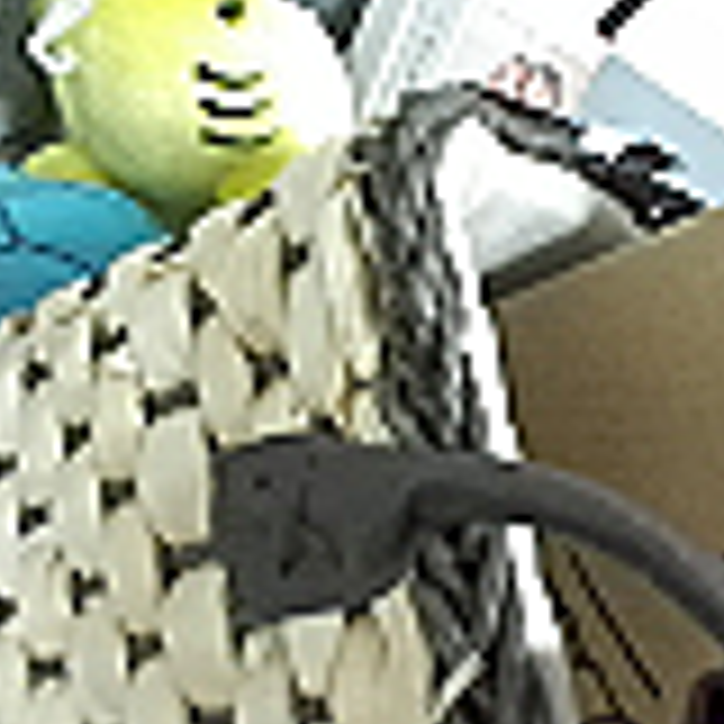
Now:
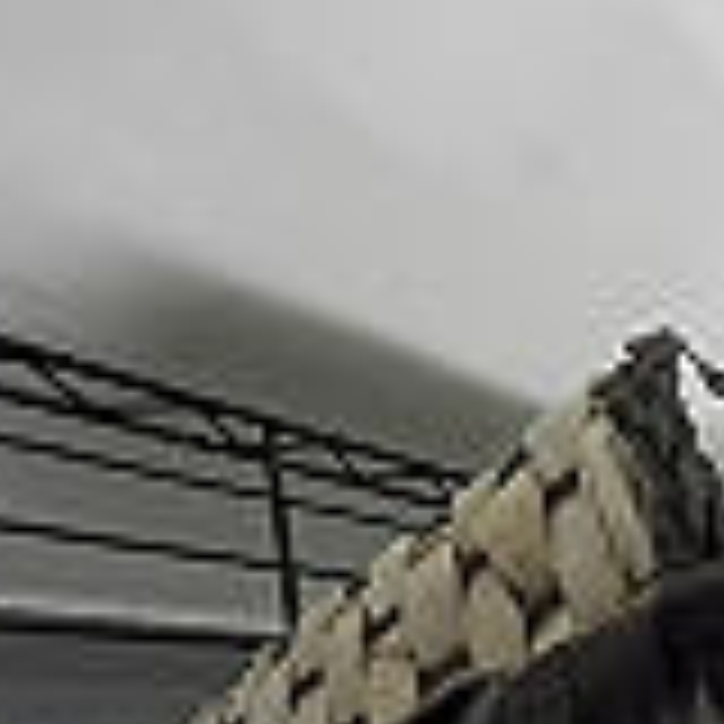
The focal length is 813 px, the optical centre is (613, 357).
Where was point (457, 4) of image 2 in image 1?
out of view
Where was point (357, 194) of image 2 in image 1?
out of view
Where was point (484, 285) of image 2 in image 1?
out of view
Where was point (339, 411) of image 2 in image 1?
out of view
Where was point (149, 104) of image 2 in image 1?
out of view
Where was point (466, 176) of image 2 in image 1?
out of view
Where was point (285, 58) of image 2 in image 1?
out of view
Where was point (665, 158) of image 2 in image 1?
out of view
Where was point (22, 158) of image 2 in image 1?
out of view
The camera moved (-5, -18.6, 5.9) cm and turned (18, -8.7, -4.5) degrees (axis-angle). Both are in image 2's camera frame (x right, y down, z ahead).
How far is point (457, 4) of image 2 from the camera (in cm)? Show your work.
Match in image 1: out of view, so can't triangulate
Depth ≈ 29.4 cm
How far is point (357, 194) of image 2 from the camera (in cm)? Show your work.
Match in image 1: out of view, so can't triangulate
Depth ≈ 33.0 cm
